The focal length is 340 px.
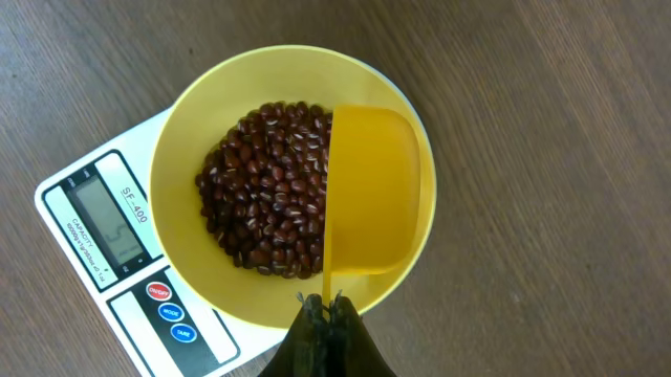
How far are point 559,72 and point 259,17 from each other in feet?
0.708

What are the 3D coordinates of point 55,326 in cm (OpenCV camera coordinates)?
(-17.5, 8.7, 21.2)

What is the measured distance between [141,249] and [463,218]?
0.208m

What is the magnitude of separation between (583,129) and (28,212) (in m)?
0.379

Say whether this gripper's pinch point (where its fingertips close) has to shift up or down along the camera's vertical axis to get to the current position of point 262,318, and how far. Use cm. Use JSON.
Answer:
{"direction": "down", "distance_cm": 2.0}

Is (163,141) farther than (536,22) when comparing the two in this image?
No

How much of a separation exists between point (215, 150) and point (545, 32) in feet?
0.799

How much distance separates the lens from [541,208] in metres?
0.243

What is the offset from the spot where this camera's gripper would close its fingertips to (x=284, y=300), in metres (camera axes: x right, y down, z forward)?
(-0.022, 0.017, 0.063)

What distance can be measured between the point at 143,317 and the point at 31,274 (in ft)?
0.262

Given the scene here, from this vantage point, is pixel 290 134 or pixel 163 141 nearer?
pixel 163 141

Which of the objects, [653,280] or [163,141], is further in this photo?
[653,280]

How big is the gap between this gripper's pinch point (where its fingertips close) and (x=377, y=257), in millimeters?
22

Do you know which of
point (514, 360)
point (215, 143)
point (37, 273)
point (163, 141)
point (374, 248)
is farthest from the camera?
point (514, 360)

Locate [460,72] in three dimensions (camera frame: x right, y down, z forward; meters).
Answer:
(0.090, -0.081, 0.238)

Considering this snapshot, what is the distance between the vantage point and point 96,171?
196 mm

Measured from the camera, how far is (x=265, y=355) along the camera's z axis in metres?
0.219

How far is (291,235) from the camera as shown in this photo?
17.4cm

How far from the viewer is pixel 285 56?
14.3 centimetres

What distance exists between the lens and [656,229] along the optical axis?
251mm

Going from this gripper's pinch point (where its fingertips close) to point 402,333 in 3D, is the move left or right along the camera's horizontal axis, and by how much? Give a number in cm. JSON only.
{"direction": "right", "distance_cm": 4.8}

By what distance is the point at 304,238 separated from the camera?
17.8 centimetres

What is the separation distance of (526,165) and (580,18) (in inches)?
4.57

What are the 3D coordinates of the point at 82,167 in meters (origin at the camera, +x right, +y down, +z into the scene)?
(-0.145, -0.012, 0.196)

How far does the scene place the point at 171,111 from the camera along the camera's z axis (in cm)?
13.7

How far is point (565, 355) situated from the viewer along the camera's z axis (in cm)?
24.4

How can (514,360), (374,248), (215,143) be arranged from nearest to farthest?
1. (374,248)
2. (215,143)
3. (514,360)
